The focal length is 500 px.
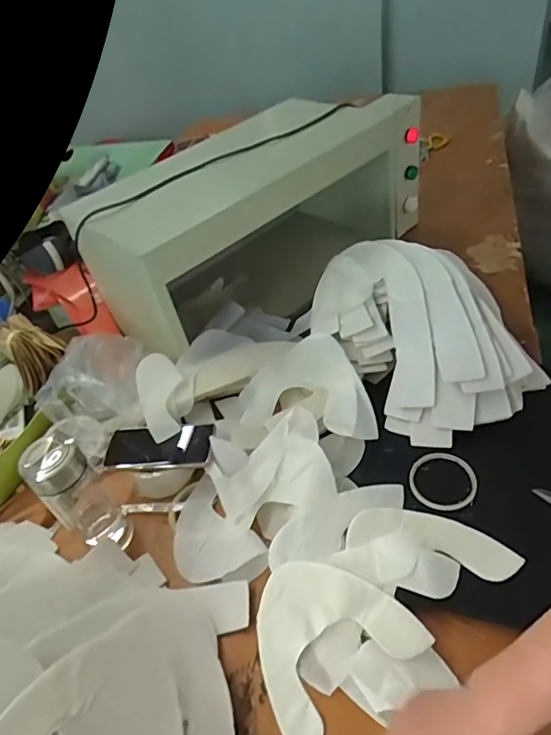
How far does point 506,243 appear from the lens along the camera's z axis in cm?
103.7

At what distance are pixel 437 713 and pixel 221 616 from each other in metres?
0.273

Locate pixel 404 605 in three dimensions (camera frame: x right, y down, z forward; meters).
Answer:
(0.145, 0.268, 0.566)

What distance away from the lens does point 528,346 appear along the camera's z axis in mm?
829

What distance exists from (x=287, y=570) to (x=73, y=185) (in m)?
1.222

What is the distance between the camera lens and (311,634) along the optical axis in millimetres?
571

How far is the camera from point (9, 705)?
0.424 metres

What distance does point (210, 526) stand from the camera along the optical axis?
0.679m

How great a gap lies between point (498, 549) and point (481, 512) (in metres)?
0.049

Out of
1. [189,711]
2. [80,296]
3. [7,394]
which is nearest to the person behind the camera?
[189,711]

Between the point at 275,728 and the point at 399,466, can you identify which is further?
the point at 399,466

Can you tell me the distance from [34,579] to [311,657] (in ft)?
1.094

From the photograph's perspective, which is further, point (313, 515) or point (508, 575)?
point (313, 515)

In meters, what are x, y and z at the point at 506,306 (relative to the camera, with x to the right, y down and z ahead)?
(0.422, -0.112, 0.916)

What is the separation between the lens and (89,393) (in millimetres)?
809

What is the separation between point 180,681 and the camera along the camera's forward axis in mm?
514

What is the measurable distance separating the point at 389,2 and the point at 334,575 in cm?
222.1

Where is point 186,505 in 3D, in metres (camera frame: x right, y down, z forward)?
(-0.126, 0.195, 0.707)

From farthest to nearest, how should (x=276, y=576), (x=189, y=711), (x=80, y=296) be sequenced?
(x=80, y=296), (x=276, y=576), (x=189, y=711)

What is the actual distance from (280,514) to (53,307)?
69.2cm

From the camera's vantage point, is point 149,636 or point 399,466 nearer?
point 149,636

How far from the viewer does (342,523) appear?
63.9cm

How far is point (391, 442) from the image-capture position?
727 mm
